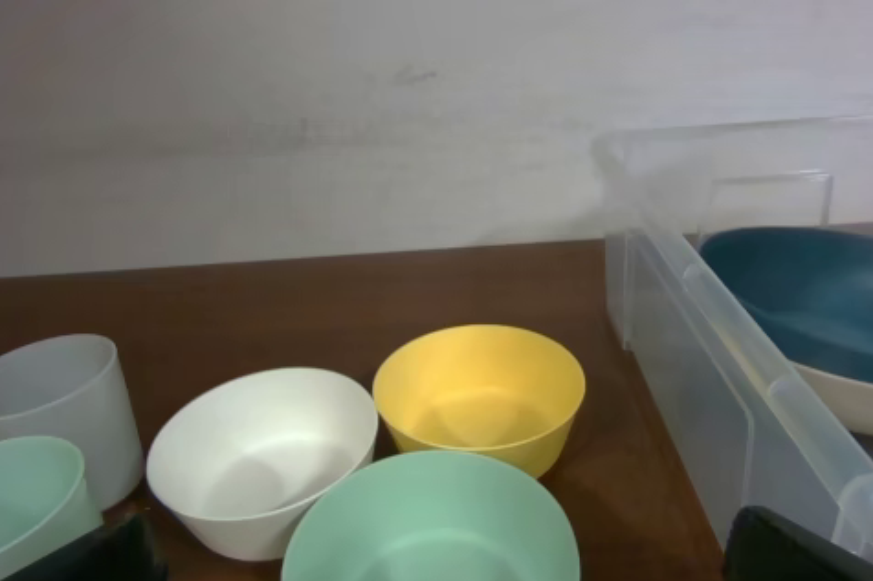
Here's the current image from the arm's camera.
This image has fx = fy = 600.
Should the operator aim the camera further right or left to frame the white bowl at 270,438 in the middle? Return JSON. -> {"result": "left"}
Measuring sideways from the white bowl at 270,438, which edge of the frame, right or left, could a ruler reach only in the longest distance? Return JSON. -> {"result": "right"}
